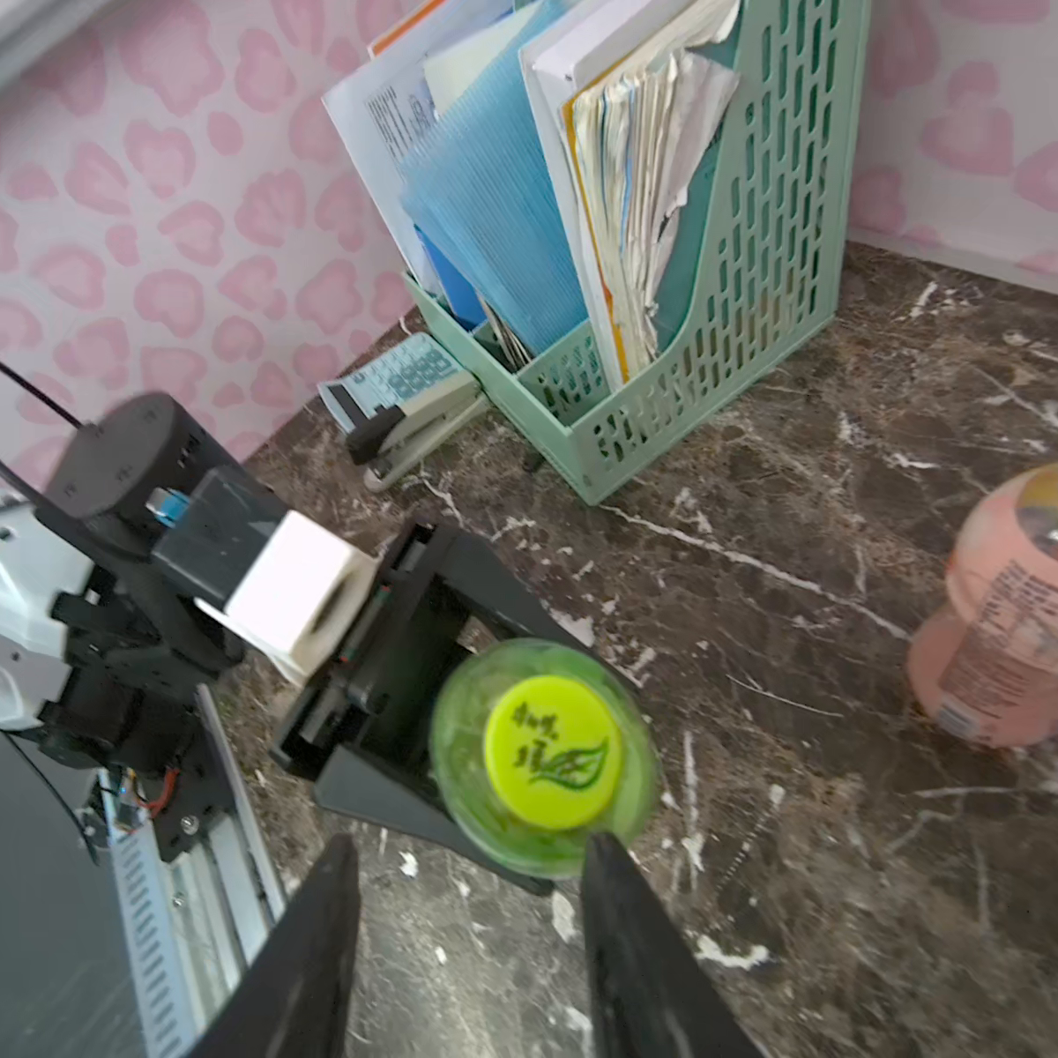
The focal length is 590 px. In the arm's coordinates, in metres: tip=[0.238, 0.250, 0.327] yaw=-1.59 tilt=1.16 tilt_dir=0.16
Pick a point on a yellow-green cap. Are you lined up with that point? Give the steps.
Yellow-green cap: at (551, 733)
Going straight down, the gripper lands at: (685, 981)
Gap right in the picture ~ 0.008 m, after correcting for the viewing angle (in raw pixels, the point is left of the landing spot)
Gap up in the picture ~ 0.027 m
Picture right, in the arm's axes = (cos(yaw), sin(yaw)) = (cos(-1.59), sin(-1.59)) = (-0.019, -1.000)
Picture up, in the arm's axes = (-sin(yaw), cos(yaw)) = (1.000, -0.019)
Move = gap right * picture right + gap up * picture up = 0.008 * (-0.019, -1.000) + 0.027 * (1.000, -0.019) = (0.027, -0.009) m
New position = tip + move = (0.238, 0.250) + (0.027, -0.009) = (0.265, 0.241) m
Length of the move = sqrt(0.027**2 + (-0.009)**2) = 0.028 m
Lined up (within 0.02 m)? 0.028 >= 0.02, so no
